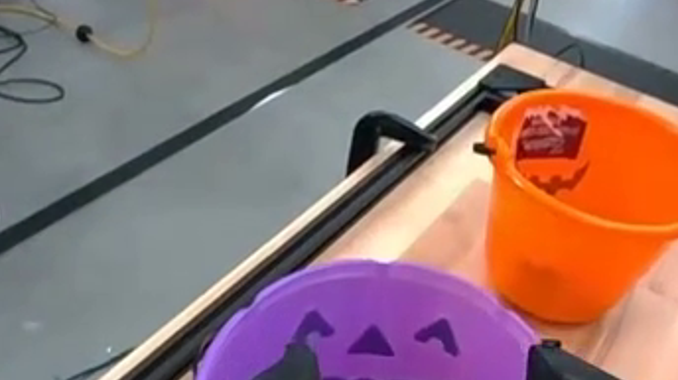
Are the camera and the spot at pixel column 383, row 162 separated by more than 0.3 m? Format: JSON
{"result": true}
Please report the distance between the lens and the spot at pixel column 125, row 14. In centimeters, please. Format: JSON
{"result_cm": 268.3}
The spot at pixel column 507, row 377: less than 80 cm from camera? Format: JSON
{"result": true}
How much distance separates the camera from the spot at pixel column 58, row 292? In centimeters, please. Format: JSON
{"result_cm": 155.6}
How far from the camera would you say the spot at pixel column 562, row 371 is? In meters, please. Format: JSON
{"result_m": 0.089}
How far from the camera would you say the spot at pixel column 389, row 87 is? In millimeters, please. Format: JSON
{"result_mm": 2414}
